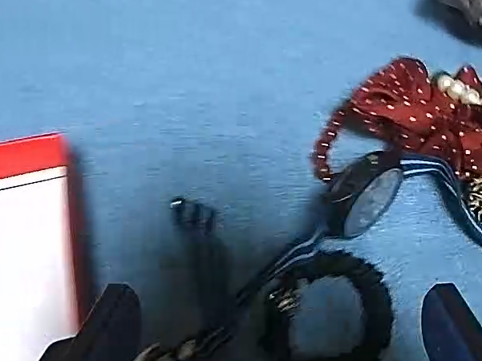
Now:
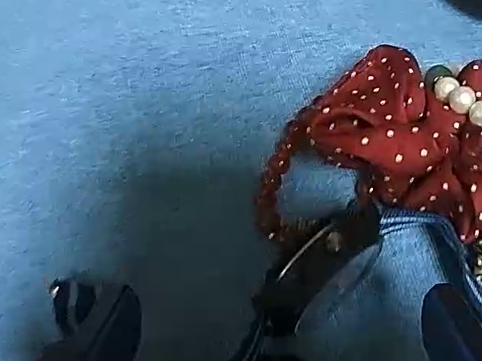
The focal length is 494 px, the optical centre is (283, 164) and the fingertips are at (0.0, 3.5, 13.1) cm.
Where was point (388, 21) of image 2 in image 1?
[404, 41]
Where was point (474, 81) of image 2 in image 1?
[464, 78]
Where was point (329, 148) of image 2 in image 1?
[365, 113]
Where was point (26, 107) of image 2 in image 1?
[126, 92]
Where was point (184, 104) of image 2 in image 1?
[254, 93]
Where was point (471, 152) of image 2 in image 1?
[462, 121]
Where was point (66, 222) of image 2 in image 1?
[170, 169]
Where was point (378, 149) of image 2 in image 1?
[398, 113]
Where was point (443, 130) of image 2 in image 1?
[443, 106]
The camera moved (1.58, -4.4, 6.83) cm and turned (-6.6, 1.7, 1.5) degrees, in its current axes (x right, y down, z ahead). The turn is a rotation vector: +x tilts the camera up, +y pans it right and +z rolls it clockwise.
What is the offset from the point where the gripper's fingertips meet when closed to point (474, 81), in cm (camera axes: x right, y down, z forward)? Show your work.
Match in image 1: (464, 78)
Lens distortion: noticeable, but triangulation still works here
With the camera's turn undone = (464, 78) rotated by (6.6, -1.7, -1.5) degrees = (449, 14)
Disparity in y = 14 − 81 = -67 px
Pixels from centre = 14 − 164 = -150 px
Depth = (focal length × move down − pixels from centre × move ahead) / disparity = (494 × (-4.4) − (-150) × 6.83) / (-67) = (-2173.6 − (-1024.5)) / (-67) = -1149.1 / (-67) = 17.2 cm
Right of the camera ≈ 7.1 cm
Down from the camera ≈ -3.1 cm
From the fingertips = (right, down, depth) − fingertips = (7.1, -3.1, 17.2) − (0.0, 3.5, 13.1) = (7.1, -6.6, 4.1) cm
Would the fingertips close on that exact spot? no
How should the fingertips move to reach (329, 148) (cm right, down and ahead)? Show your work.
Match in image 1: (365, 113)
Lens distortion: small
With the camera's turn undone = (365, 113) rotated by (6.6, -1.7, -1.5) degrees = (349, 53)
Disparity in y = 53 − 148 = -95 px
Pixels from centre = 53 − 164 = -111 px
Depth = (focal length × move down − pixels from centre × move ahead) / disparity = (494 × (-4.4) − (-111) × 6.83) / (-95) = (-2173.6 − (-758.13)) / (-95) = -1415.47 / (-95) = 14.9 cm
Right of the camera = (x − centre x) × depth / focal length = (329 − 283) × 14.9 / 494 = 1.4 cm
Down from the camera = (y − centre y) × depth / focal length = (148 − 164) × 14.9 / 494 = -0.5 cm
From the fingertips = (right, down, depth) − fingertips = (1.4, -0.5, 14.9) − (0.0, 3.5, 13.1) = (1.4, -4.0, 1.8) cm
Would the fingertips close on that exact spot? no
